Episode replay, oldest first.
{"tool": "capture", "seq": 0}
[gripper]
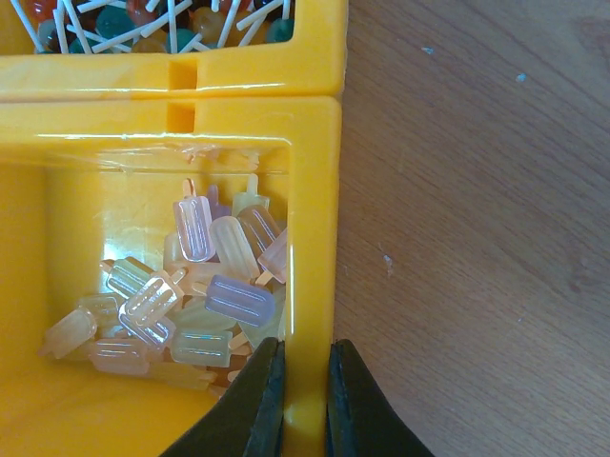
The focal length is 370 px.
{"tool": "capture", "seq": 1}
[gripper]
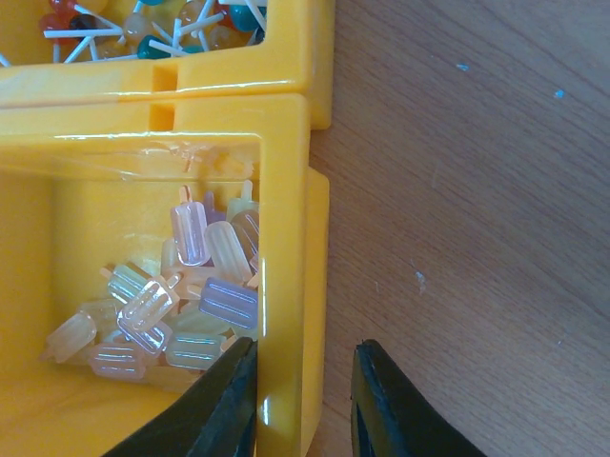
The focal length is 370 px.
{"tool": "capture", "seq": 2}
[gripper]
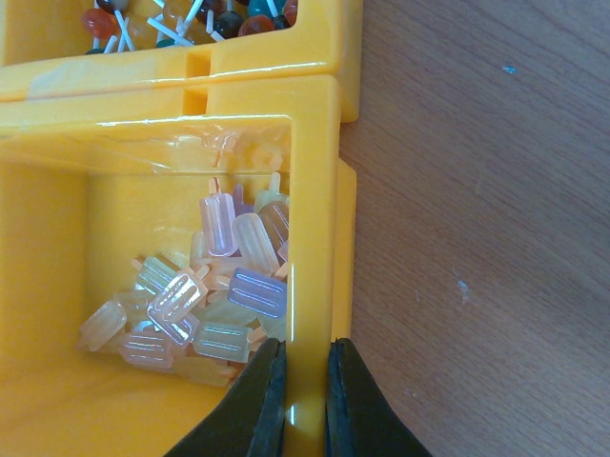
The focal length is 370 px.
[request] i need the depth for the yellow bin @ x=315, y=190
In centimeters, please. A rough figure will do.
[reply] From the look of it, the yellow bin @ x=315, y=190 is 8 centimeters from the camera.
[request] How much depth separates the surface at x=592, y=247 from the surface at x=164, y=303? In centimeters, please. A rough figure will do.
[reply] Seen from the camera, the surface at x=164, y=303 lies further off than the surface at x=592, y=247 by about 4 centimeters.
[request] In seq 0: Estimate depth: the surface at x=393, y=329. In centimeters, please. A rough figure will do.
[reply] The z-distance from the camera to the surface at x=393, y=329 is 15 centimeters.
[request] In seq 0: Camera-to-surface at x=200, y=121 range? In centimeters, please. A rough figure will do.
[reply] From the look of it, the surface at x=200, y=121 is 9 centimeters from the camera.
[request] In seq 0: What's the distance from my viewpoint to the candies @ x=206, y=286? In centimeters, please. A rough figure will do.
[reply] Relative to the camera, the candies @ x=206, y=286 sit at a depth of 16 centimeters.
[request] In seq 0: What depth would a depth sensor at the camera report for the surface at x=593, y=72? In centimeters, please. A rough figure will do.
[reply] The surface at x=593, y=72 sits 13 centimeters from the camera.
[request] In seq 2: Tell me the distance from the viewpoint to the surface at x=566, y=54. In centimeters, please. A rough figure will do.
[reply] The z-distance from the camera to the surface at x=566, y=54 is 13 centimeters.
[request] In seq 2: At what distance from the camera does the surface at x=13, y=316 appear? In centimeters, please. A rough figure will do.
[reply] The surface at x=13, y=316 is at a depth of 17 centimeters.
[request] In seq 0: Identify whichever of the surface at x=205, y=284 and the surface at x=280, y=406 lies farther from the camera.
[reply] Of the two, the surface at x=205, y=284 and the surface at x=280, y=406, the farther is the surface at x=205, y=284.
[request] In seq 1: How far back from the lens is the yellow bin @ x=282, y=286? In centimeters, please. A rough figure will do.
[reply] Measured from the camera, the yellow bin @ x=282, y=286 is 9 centimeters away.
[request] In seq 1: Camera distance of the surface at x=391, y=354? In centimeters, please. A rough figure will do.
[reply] Looking through the camera, the surface at x=391, y=354 is about 15 centimeters away.
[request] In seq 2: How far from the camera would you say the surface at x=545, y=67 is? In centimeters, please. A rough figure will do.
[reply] The distance from the camera to the surface at x=545, y=67 is 13 centimeters.
